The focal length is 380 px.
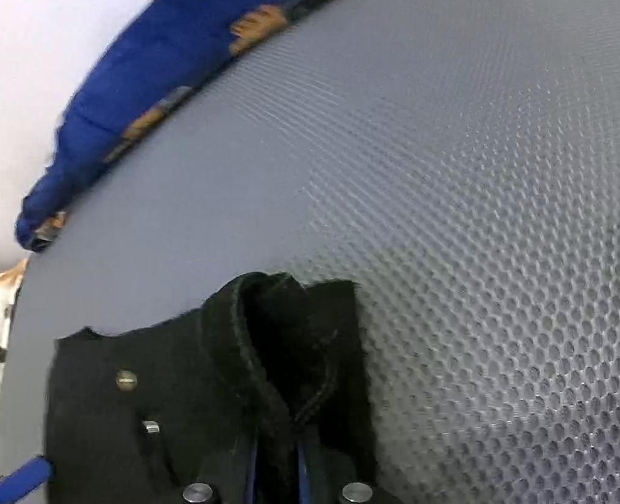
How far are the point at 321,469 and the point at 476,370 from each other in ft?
0.227

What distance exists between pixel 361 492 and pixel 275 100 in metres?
0.272

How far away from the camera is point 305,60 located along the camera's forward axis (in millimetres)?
283

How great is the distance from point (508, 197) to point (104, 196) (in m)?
0.466

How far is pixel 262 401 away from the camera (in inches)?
3.83

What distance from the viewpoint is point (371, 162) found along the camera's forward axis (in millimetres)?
193

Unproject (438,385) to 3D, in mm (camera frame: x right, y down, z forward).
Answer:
(47, 46, 125)

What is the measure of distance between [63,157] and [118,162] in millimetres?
81

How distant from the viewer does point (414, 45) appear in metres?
0.216

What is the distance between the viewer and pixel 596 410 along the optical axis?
0.289 feet

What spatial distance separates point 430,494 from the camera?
4.16 inches

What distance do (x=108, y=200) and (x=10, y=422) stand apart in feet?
1.290

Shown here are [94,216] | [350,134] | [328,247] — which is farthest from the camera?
[94,216]

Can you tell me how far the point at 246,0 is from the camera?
0.302 meters

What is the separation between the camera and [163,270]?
0.883 feet

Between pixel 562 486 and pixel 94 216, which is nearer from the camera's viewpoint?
pixel 562 486

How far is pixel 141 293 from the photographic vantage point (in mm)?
276

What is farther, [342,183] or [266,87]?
[266,87]

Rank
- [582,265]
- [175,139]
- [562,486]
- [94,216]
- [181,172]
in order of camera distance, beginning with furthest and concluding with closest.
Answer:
[94,216] > [175,139] > [181,172] > [582,265] > [562,486]

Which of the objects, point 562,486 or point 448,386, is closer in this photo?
point 562,486

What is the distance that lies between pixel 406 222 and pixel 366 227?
0.066 ft

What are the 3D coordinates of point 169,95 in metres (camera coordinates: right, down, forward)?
(-0.151, -0.182, 0.382)

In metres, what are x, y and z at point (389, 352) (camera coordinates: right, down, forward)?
(0.031, 0.038, 0.142)
